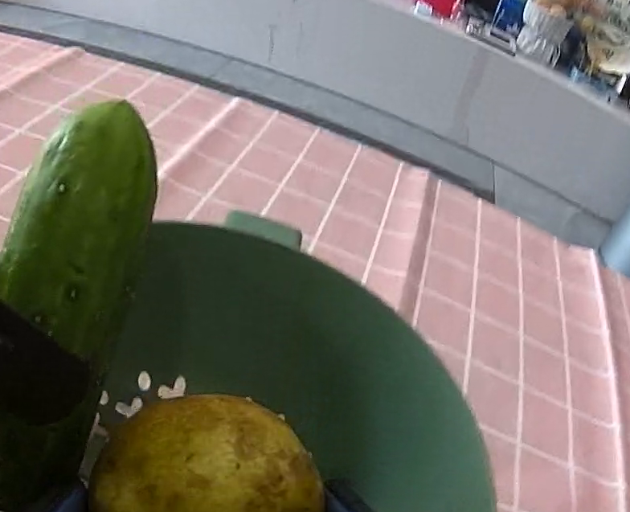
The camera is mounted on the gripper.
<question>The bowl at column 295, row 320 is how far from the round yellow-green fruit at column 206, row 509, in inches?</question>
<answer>5.6 inches.</answer>
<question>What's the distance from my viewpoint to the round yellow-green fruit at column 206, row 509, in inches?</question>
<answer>4.3 inches.</answer>
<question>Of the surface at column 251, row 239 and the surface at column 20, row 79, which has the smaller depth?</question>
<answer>The surface at column 251, row 239.</answer>
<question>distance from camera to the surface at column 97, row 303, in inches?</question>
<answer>5.4 inches.</answer>
